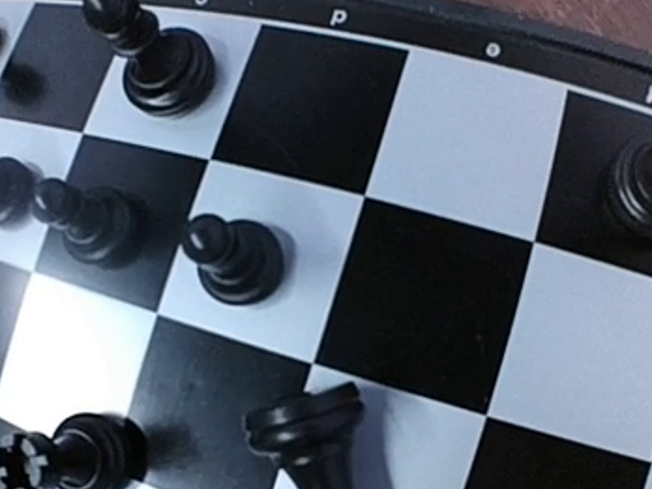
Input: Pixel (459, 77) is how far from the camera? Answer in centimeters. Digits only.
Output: 11.8
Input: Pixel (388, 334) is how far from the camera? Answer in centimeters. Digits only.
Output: 10.9
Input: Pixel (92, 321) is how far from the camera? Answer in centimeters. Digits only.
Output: 11.9
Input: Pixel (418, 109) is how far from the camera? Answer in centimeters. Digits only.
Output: 11.8
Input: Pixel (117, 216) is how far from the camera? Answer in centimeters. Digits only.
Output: 11.7
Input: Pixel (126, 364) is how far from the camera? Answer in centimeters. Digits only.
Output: 11.6
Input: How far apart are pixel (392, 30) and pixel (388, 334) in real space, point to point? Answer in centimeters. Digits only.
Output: 6.0
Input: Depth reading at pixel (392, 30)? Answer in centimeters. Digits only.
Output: 12.3
